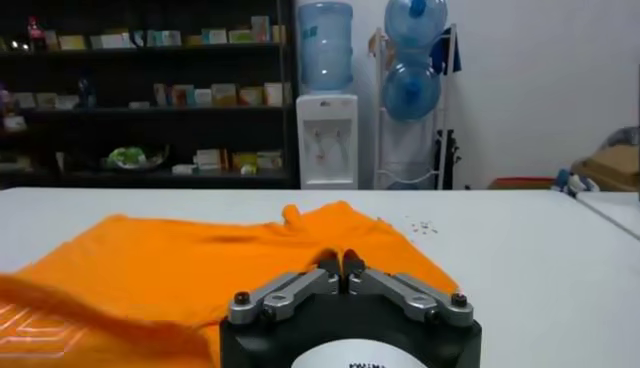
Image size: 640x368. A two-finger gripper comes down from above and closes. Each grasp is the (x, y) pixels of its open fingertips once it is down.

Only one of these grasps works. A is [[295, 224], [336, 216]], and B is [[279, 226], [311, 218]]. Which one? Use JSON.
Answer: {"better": "B", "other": "slips"}

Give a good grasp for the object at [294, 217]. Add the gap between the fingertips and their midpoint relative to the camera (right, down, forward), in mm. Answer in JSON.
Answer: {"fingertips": [[278, 222], [306, 215]], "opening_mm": 46, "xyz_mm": [-49, 49, 523]}

